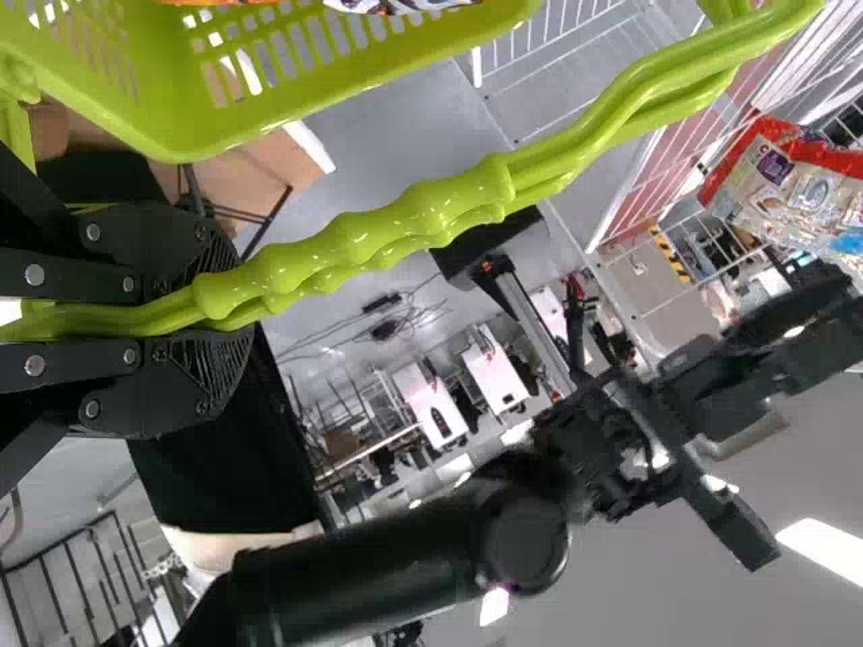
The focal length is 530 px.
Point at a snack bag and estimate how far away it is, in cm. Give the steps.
Position in the image: (789, 188)
Edge pixels: (773, 241), (820, 136)
Size in the image = √((820 - 773)² + (241 - 136)²) = 115 px
Actual size ≈ 11.2 cm
Depth = focal length · actual size / size in the image = 530 · 11.2 / 115 = 51.6 cm
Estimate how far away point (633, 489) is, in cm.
40.5
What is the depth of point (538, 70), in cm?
68.7
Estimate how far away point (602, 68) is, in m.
0.692
